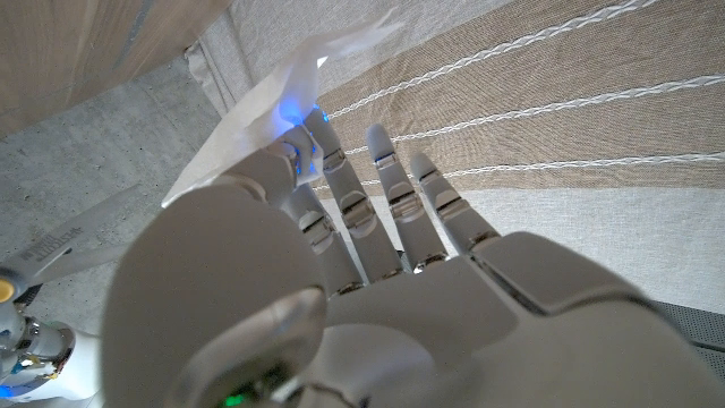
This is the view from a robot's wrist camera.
Point <77, 100> and point <193, 127>: which one is nearer to the camera? Answer: point <77, 100>
Point <449, 82> and point <99, 166>: which one is nearer to the camera? Answer: point <449, 82>
Point <438, 118> and point <93, 88>: which one is nearer to the camera? Answer: point <438, 118>
How far is point <99, 166> from point <449, 82>? Round it. Spell it out. Answer: ninety-three centimetres
Distance from point <193, 127> to point <77, 100>? Round it. Spell it out. Answer: twenty-eight centimetres
Say the depth of point <192, 121>. Round it. Spell it out. Answer: eighty-eight centimetres
